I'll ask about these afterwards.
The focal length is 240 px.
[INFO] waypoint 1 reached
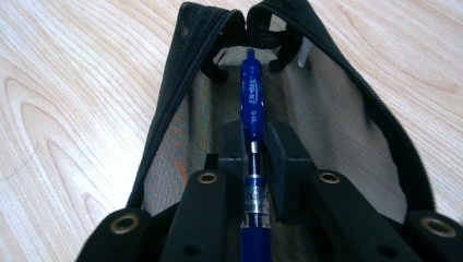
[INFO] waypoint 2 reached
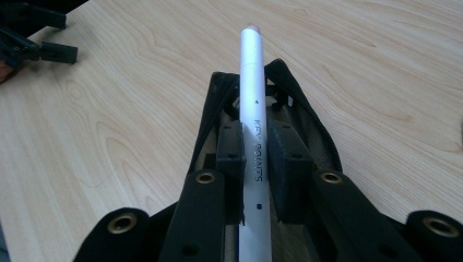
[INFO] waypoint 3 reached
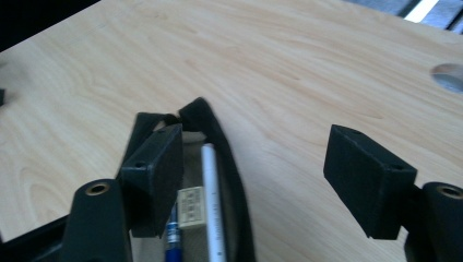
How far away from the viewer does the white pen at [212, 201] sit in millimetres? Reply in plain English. Estimated at 202mm.
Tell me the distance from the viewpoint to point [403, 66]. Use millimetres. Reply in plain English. 284mm, roughly.
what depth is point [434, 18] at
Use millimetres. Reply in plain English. Estimated at 1234mm.
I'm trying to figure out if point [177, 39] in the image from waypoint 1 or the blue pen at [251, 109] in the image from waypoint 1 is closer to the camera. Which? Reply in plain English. Point [177, 39] in the image from waypoint 1 is nearer the lens.
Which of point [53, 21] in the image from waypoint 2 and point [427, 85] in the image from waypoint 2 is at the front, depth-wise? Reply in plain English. Point [427, 85] in the image from waypoint 2 is the nearer one.
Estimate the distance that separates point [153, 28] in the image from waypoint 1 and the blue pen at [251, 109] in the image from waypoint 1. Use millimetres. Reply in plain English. The distance is about 127mm.
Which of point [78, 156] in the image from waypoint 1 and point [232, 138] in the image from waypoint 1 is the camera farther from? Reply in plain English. That would be point [78, 156] in the image from waypoint 1.
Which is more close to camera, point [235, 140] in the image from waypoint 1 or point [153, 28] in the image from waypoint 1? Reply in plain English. point [235, 140] in the image from waypoint 1
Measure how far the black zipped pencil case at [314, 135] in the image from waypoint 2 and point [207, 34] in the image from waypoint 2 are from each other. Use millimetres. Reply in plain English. 224mm
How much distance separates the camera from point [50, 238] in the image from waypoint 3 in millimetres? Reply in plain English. I'd estimate 207mm.
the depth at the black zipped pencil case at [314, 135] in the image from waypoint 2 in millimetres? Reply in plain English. It's roughly 156mm from the lens.
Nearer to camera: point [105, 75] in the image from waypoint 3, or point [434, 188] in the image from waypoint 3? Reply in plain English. Looks like point [434, 188] in the image from waypoint 3.
